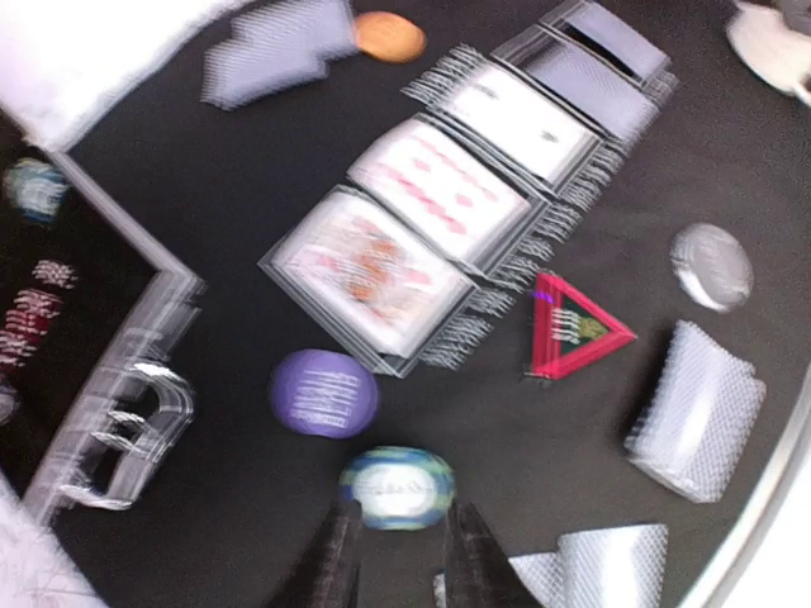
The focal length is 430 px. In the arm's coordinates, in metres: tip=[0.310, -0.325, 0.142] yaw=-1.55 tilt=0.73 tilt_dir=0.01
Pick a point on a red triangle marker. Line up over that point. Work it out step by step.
Red triangle marker: pixel (575, 332)
Where the gripper would land: (403, 470)
Gap right in the image ~ 0.102 m
Gap up in the image ~ 0.072 m
Image right, in the arm's axes = (cos(yaw), sin(yaw)) = (cos(-1.55), sin(-1.55)) = (0.021, -1.000)
Image up, in the arm's axes = (-sin(yaw), cos(yaw)) = (1.000, 0.021)
Move = gap right * image right + gap up * image up = 0.102 * (0.021, -1.000) + 0.072 * (1.000, 0.021) = (0.074, -0.100) m
Goal = tip + move = (0.310, -0.325) + (0.074, -0.100) = (0.384, -0.425) m
Distance to move = sqrt(0.074**2 + (-0.100)**2) = 0.124 m
Lined up to begin with (within 0.02 m)? 0.124 >= 0.02, so no
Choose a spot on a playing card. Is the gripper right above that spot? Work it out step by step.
Playing card: pixel (415, 170)
Where the gripper would land: (403, 470)
Gap right in the image ~ 0.009 m
Gap up in the image ~ 0.179 m
Image right, in the arm's axes = (cos(yaw), sin(yaw)) = (cos(-1.55), sin(-1.55)) = (0.021, -1.000)
Image up, in the arm's axes = (-sin(yaw), cos(yaw)) = (1.000, 0.021)
Move = gap right * image right + gap up * image up = 0.009 * (0.021, -1.000) + 0.179 * (1.000, 0.021) = (0.179, -0.005) m
Goal = tip + move = (0.310, -0.325) + (0.179, -0.005) = (0.489, -0.330) m
Distance to move = sqrt(0.179**2 + (-0.005)**2) = 0.179 m
Lined up (within 0.02 m)? 0.179 >= 0.02, so no
